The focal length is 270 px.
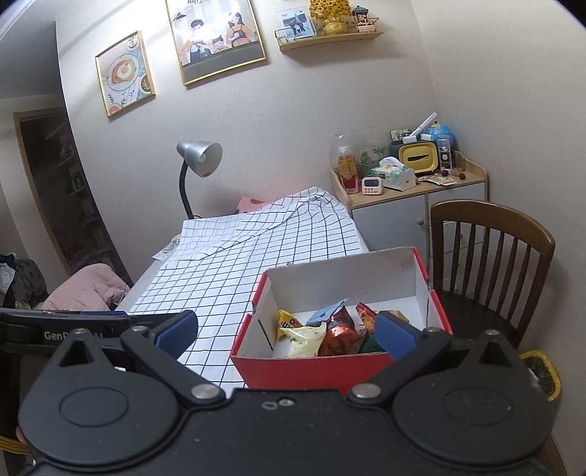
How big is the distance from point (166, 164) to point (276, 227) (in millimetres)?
667

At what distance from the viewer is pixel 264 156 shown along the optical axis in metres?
1.177

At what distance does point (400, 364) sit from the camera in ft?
0.221

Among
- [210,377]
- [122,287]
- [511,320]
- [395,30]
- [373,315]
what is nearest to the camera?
[373,315]

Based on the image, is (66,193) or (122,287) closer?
(122,287)

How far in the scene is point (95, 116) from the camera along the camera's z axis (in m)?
1.046

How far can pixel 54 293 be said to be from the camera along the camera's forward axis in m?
0.994

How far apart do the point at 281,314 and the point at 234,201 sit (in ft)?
2.951

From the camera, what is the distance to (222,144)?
1.153m

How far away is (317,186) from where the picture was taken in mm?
1228

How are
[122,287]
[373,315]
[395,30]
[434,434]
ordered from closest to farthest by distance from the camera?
[434,434] < [373,315] < [395,30] < [122,287]

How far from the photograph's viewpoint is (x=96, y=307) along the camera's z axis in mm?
1016

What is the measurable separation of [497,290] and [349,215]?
0.637 metres

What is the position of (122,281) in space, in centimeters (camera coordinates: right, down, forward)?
(-86.4, 16.5, 123.2)

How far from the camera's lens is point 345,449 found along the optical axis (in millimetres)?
40

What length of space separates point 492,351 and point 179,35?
55.81 inches

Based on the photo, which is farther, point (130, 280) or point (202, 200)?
point (130, 280)

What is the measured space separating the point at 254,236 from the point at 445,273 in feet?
2.560

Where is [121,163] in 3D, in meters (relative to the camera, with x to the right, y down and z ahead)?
(-0.858, -0.450, 1.172)

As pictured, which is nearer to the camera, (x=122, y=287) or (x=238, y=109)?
(x=238, y=109)

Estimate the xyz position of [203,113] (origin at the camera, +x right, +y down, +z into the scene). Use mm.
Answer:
(-380, -617, 1085)

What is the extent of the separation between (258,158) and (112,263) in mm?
2716

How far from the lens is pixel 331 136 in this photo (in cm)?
113.1
